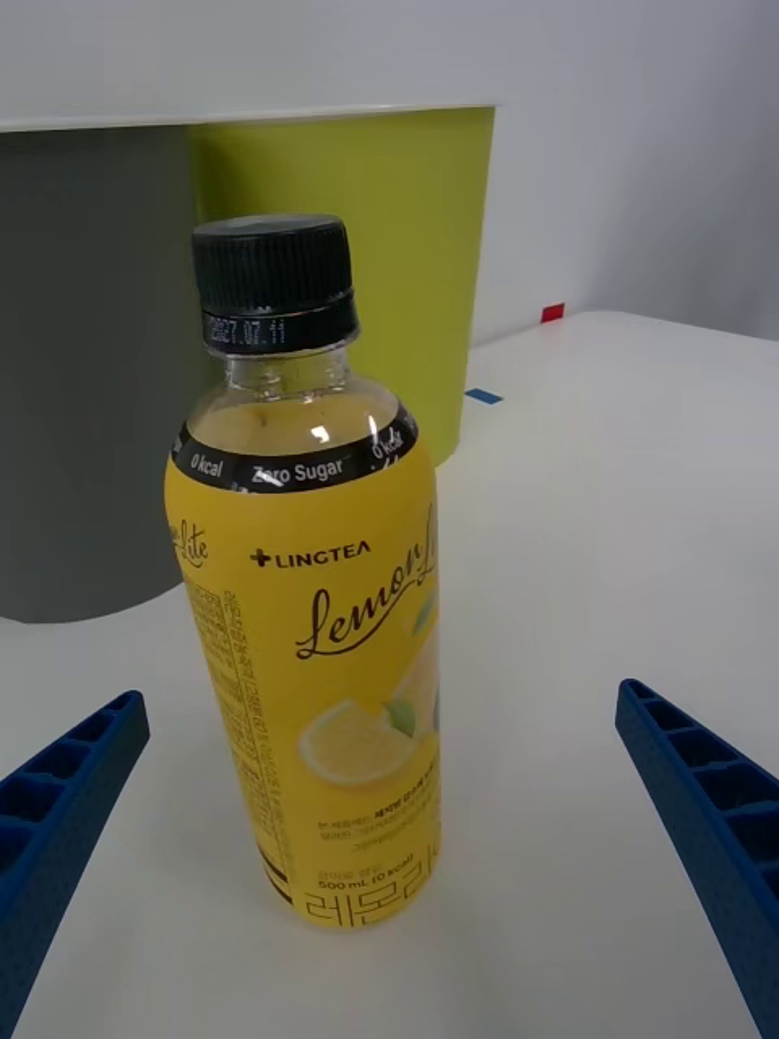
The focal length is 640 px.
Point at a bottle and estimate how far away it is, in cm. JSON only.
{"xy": [307, 601], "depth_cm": 13.1}
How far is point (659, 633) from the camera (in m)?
0.314
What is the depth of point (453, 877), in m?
0.218
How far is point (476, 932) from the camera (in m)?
0.203
